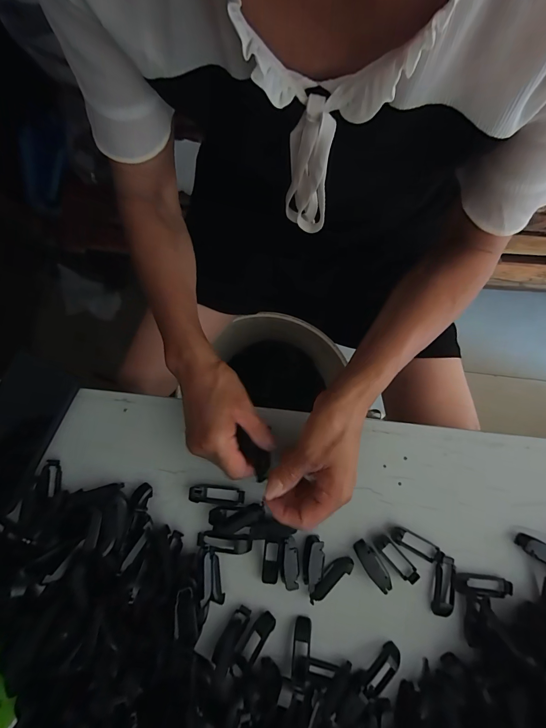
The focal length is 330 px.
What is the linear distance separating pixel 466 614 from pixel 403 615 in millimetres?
62

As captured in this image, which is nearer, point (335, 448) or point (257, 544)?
point (335, 448)

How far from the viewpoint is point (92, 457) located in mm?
352

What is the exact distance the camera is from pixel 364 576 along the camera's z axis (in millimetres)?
330

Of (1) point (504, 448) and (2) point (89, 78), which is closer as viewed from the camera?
(2) point (89, 78)

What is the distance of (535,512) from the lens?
34.3 cm

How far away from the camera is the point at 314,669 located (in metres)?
0.34

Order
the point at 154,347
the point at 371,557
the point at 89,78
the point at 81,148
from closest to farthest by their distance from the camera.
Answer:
1. the point at 89,78
2. the point at 371,557
3. the point at 154,347
4. the point at 81,148

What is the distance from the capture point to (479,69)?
0.611 ft

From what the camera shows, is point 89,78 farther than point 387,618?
No

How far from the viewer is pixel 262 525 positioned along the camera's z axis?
335 mm

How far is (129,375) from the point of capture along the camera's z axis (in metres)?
0.46

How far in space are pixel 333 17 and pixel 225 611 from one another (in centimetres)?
46.8

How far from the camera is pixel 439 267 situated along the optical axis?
0.32m

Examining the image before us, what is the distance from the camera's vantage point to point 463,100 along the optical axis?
0.660 feet

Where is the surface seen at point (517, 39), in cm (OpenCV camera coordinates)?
(12.7, -16.8, 17.2)

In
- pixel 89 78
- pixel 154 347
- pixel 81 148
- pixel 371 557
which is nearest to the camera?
pixel 89 78

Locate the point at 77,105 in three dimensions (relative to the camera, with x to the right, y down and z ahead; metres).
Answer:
(-0.332, -0.440, 0.563)

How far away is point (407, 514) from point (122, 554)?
28.8 cm

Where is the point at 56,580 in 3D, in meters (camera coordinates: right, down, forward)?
(-0.203, 0.202, 0.310)

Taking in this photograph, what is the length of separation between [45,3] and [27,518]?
422 mm

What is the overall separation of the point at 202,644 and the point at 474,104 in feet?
1.62

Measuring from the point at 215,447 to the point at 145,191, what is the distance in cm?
26.5
